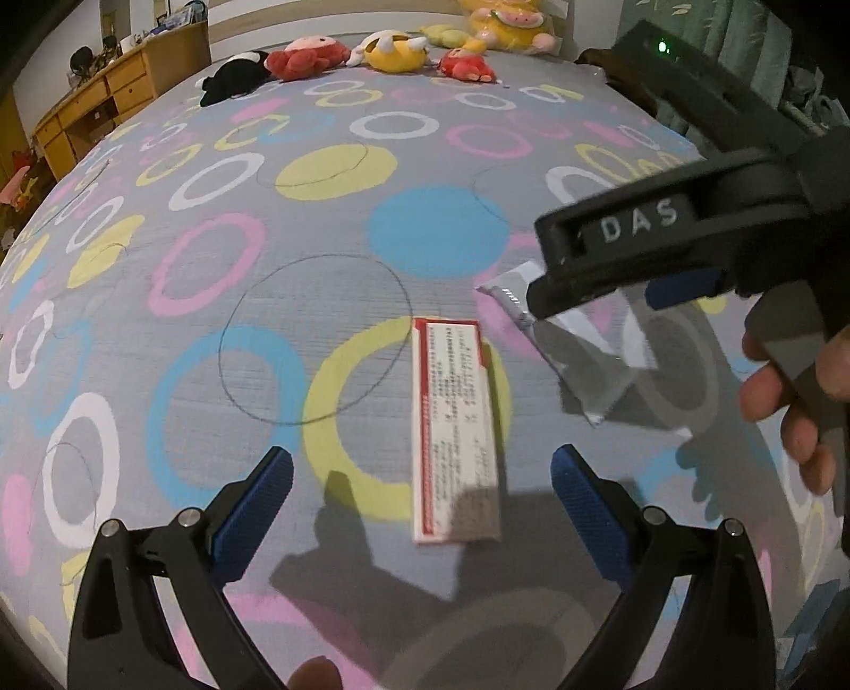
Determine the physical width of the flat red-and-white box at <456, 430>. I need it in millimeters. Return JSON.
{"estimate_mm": 33}
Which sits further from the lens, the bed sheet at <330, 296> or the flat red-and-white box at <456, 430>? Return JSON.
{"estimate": "bed sheet"}
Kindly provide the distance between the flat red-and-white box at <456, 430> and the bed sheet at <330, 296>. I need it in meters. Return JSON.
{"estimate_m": 0.107}
